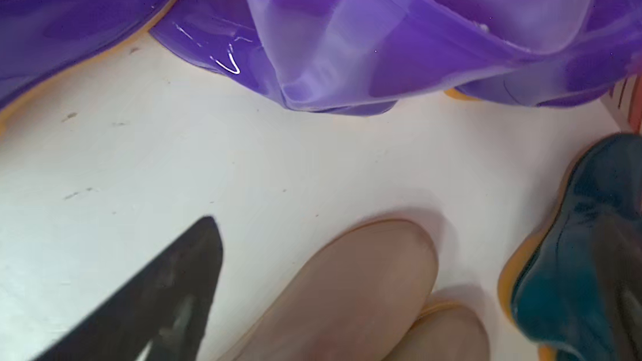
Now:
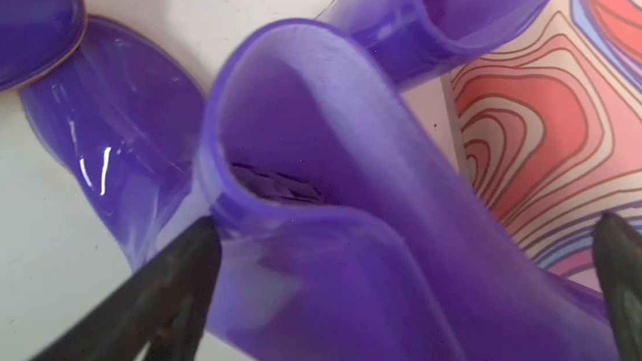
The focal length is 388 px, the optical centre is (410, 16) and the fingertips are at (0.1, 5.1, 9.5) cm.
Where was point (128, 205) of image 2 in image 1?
[257, 70]
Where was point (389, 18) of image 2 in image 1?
out of view
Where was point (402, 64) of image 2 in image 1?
out of view
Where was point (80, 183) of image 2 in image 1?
[224, 73]
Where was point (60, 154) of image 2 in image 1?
[203, 63]
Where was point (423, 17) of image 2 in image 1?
out of view
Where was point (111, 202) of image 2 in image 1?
[247, 74]
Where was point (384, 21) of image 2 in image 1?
out of view
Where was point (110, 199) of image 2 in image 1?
[245, 72]
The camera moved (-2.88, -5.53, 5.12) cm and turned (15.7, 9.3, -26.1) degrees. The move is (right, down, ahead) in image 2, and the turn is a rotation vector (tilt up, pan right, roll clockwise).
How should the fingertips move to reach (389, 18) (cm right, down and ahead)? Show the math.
Match in image 1: out of view, so can't triangulate
Depth by eye ≈ 15.5 cm
Right of the camera = (x − centre x) × depth ÷ focal length = (389 − 410) × 15.5 ÷ 388 = -0.8 cm
Down from the camera = (y − centre y) × depth ÷ focal length = (18 − 16) × 15.5 ÷ 388 = 0.1 cm
Offset = (right, down, depth) − fingertips = (-0.8, 0.1, 15.5) − (0.1, 5.1, 9.5) = (-0.9, -5.0, 6.0) cm
Would the fingertips close on that exact spot? no
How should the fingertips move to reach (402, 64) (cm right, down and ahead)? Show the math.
Match in image 1: out of view, so can't triangulate
Depth by eye ≈ 16.4 cm
Right of the camera = (x − centre x) × depth ÷ focal length = (402 − 410) × 16.4 ÷ 388 = -0.3 cm
Down from the camera = (y − centre y) × depth ÷ focal length = (64 − 16) × 16.4 ÷ 388 = 2.0 cm
Offset = (right, down, depth) − fingertips = (-0.3, 2.0, 16.4) − (0.1, 5.1, 9.5) = (-0.4, -3.1, 6.9) cm
Would the fingertips close on that exact spot? no
